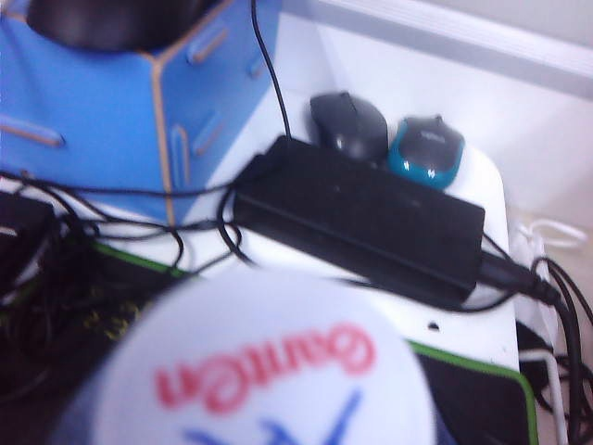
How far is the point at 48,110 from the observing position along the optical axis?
230 millimetres

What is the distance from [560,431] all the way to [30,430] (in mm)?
276

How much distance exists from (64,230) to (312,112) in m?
0.208

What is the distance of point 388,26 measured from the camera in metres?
0.351

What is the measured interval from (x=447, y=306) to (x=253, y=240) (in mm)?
130

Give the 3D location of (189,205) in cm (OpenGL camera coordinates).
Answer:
(-7.5, 1.1, -28.0)

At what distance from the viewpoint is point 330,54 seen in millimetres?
377

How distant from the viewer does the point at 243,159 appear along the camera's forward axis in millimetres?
329

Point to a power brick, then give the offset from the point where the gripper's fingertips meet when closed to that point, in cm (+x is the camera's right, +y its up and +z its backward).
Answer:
(361, 217), offset (4.8, 4.0, -17.6)

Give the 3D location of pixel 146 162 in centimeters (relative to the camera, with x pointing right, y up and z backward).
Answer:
(-8.8, 3.3, -24.0)

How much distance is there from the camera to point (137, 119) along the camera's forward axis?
0.220 meters

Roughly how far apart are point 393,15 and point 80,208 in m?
0.278

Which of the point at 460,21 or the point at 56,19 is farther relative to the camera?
the point at 460,21

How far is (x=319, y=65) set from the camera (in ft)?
1.265

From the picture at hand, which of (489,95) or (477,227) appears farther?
(489,95)

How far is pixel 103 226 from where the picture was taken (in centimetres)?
26.6

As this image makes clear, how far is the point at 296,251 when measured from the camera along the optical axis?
0.280 m

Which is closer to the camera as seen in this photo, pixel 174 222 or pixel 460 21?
pixel 174 222
